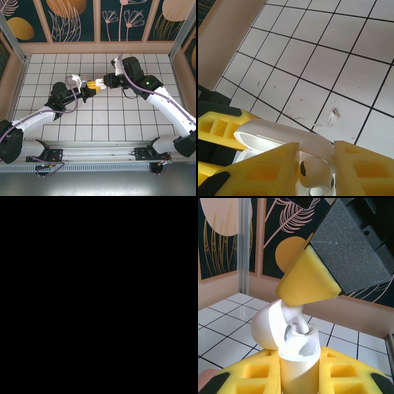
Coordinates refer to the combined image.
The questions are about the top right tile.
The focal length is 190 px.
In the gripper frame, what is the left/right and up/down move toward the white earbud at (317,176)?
0.0 centimeters to the right, 0.8 centimeters down.

